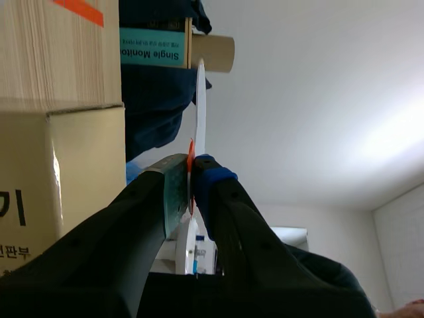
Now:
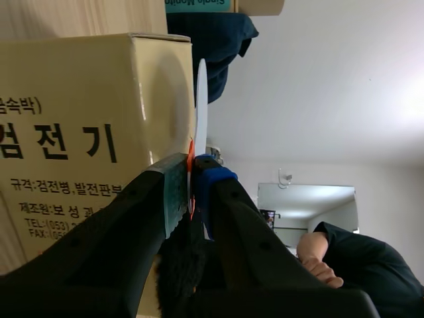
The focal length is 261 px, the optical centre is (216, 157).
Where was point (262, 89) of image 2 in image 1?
[220, 132]
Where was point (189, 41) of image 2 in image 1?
[122, 105]
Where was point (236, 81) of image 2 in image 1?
[195, 123]
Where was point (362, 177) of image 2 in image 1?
[313, 219]
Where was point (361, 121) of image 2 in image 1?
[310, 167]
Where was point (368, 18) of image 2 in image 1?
[312, 79]
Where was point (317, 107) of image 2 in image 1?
[271, 152]
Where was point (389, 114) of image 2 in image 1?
[334, 161]
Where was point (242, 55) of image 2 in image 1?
[195, 103]
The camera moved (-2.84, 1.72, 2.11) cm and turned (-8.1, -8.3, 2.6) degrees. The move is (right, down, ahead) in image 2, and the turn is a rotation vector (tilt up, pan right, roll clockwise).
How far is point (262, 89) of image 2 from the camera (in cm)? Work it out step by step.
In image 1: (220, 132)
Lens distortion: small
With the camera's turn undone = (220, 132) rotated by (8.1, 8.3, -2.6) degrees = (257, 92)
Shift in x = 257 - 262 = -5 px, too small to triangulate
Depth ≈ 146.8 cm
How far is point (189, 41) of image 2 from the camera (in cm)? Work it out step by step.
In image 1: (122, 105)
Lens distortion: small
With the camera's turn undone = (122, 105) rotated by (8.1, 8.3, -2.6) degrees = (157, 72)
Shift in x = 157 - 189 = -32 px
Pixels from centre = 157 - 216 = -59 px
Depth = (focal length * move right - pixels from centre * move ahead) / shift = (261 * (-2.84) - (-59) * 2.11) / (-32) = (-741.24 - (-124.49)) / (-32) = -616.75 / (-32) = 19.3 cm
